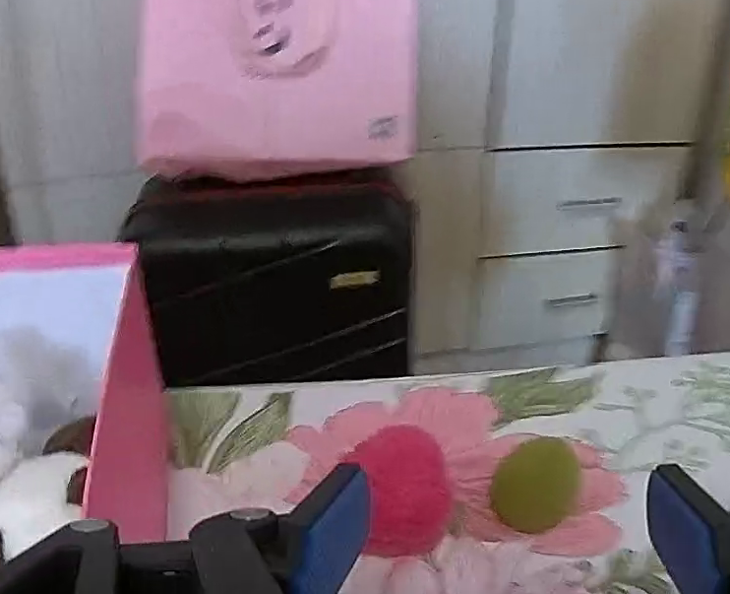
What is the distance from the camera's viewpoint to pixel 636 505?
0.33 m

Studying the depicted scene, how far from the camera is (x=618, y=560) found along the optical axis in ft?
1.01

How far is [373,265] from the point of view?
835 mm

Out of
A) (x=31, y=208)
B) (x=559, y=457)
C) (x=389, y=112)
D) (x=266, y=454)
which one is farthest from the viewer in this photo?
(x=31, y=208)

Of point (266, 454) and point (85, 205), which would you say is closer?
point (266, 454)

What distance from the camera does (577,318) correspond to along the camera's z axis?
48.93 inches

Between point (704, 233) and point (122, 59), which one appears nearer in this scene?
point (122, 59)

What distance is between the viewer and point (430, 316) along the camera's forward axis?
1190 millimetres

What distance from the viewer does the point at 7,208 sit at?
0.97 metres

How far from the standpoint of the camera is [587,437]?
374 millimetres

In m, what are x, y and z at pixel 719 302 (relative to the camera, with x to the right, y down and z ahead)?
(0.543, 0.008, 1.037)

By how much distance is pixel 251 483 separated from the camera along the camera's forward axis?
35.0 centimetres

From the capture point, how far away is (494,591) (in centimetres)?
29.7

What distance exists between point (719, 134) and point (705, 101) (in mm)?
60

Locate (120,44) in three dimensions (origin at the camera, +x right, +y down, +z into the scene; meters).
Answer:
(-0.322, -0.316, 0.866)

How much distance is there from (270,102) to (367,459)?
57.5cm

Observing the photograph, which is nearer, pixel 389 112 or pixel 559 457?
pixel 559 457

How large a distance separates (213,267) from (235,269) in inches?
0.97

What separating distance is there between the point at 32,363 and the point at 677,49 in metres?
0.97

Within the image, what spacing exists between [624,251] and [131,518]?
1044 millimetres

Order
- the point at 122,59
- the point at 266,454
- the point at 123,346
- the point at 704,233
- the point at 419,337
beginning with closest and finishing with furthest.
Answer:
the point at 123,346 < the point at 266,454 < the point at 122,59 < the point at 704,233 < the point at 419,337

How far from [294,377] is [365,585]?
60.9 cm

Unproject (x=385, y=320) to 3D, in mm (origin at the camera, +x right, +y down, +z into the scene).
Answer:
(24, 28, 879)
